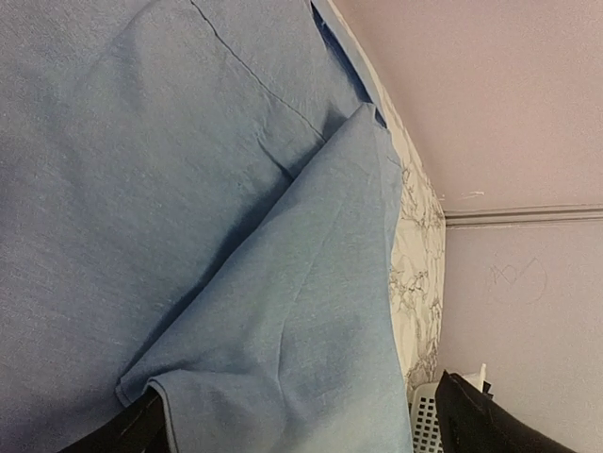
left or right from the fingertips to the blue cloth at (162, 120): left
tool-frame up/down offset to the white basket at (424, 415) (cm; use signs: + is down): 31.1
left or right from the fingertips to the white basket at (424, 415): right
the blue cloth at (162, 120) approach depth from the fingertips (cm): 5.7
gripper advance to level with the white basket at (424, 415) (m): 0.179
